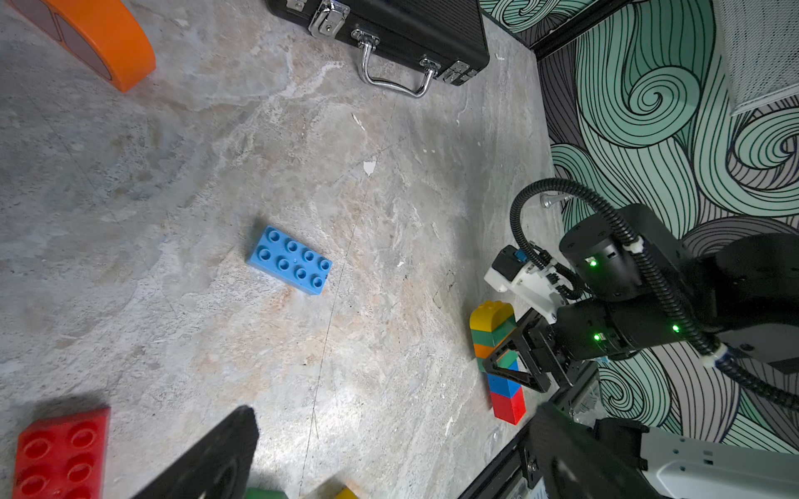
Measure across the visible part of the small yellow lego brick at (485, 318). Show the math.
Actual span ~ 5.9 cm
Edge pixels: (471, 329), (506, 303)
Span in pixels = sqrt((506 - 471)**2 + (329 - 303)**2) = 44 px
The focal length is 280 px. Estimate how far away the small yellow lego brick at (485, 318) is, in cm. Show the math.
Depth = focal length * actual span / span in pixels = 280 * 5.9 / 44 = 37.5 cm
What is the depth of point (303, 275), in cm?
24.0
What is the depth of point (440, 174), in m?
0.406
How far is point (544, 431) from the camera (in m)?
0.086
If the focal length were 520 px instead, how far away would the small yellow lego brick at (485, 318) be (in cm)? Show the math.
Depth = focal length * actual span / span in pixels = 520 * 5.9 / 44 = 69.7 cm
